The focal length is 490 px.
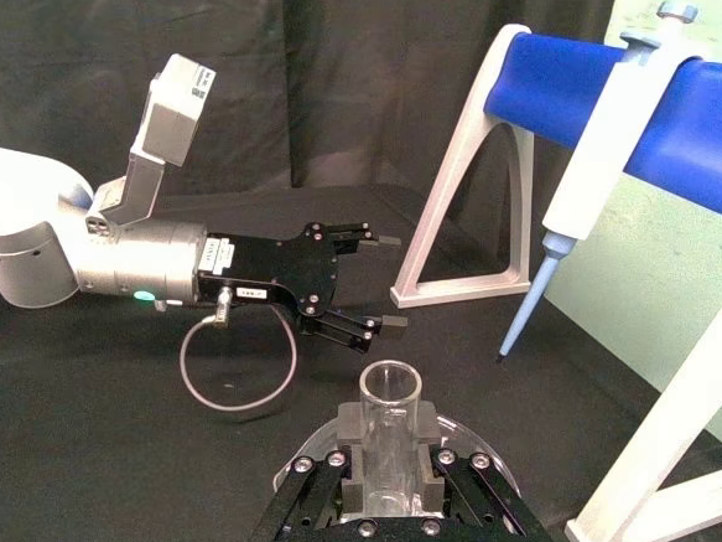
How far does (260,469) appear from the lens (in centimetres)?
33.5

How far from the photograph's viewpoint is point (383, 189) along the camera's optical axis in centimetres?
81.3

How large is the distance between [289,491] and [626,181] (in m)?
0.802

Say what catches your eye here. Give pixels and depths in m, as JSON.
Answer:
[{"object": "test tube", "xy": [390, 411], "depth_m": 0.139}]

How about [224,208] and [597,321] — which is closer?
[224,208]

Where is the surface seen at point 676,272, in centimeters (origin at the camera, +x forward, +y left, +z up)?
(71.3, -45.8, -0.2)

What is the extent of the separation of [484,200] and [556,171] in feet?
0.414

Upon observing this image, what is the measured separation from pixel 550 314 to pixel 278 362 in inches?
11.62

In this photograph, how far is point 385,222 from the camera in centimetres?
70.2

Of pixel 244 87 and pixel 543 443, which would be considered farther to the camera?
pixel 244 87

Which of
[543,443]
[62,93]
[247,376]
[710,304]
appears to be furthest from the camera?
[710,304]

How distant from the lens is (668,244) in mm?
719

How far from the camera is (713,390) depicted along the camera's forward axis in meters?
0.240

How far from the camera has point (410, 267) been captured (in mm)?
504

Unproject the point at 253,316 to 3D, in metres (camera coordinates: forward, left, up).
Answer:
(0.478, 0.106, -0.045)

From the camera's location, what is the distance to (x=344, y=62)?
2.324ft

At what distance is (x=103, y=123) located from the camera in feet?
2.127

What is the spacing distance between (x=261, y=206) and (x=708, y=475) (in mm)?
593
